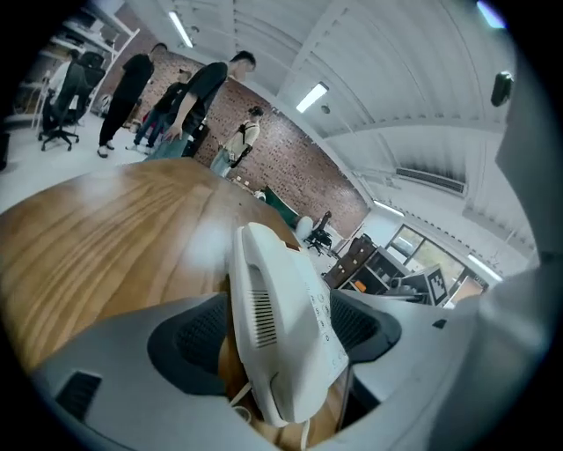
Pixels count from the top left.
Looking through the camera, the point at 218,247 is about 22 centimeters away.
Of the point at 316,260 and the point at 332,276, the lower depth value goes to the point at 332,276.
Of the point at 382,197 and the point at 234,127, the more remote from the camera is the point at 382,197.
